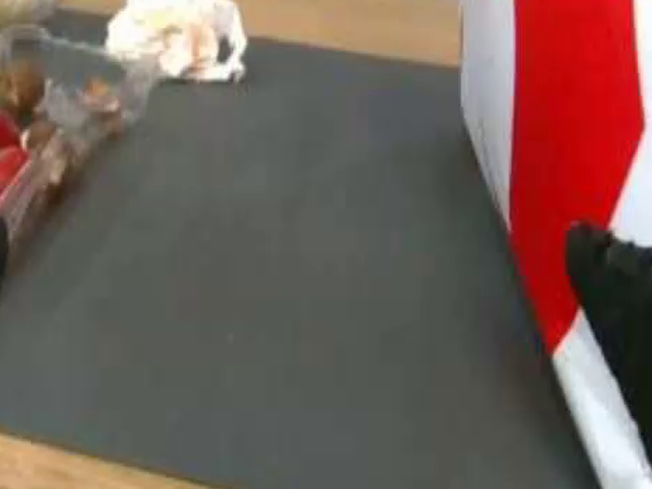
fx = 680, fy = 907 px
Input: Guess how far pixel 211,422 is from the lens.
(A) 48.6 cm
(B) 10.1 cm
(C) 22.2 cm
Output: C
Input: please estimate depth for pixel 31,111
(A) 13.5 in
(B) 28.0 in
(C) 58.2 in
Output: A
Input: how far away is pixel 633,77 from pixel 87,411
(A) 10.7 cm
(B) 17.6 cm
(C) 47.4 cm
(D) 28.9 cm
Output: B
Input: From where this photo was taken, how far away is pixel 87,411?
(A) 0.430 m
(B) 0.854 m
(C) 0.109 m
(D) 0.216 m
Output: D
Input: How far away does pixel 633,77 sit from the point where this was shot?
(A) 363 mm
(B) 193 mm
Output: B
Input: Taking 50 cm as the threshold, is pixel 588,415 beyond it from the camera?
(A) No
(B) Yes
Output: A
